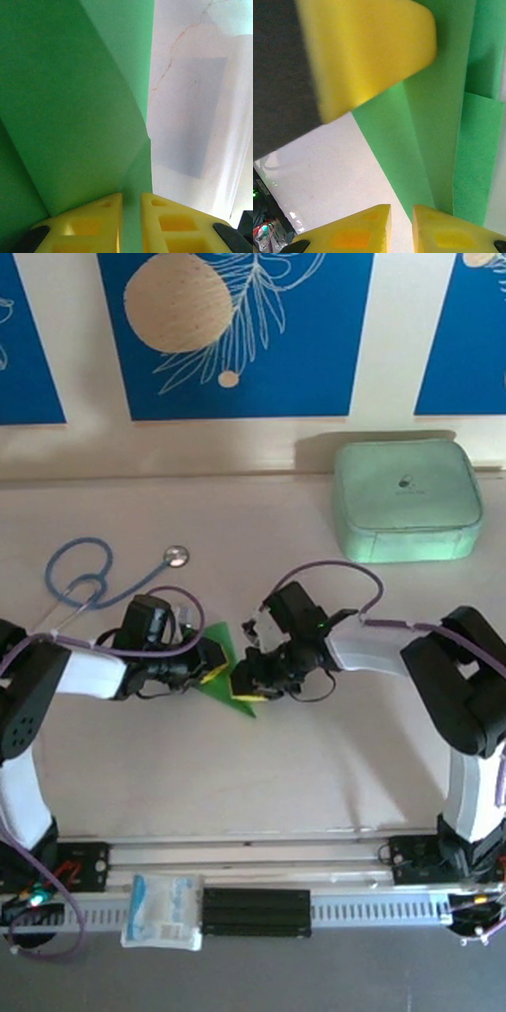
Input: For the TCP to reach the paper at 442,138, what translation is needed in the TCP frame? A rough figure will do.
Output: 15 millimeters to the right, 31 millimeters up and 8 millimeters forward to reach the paper at 442,138.
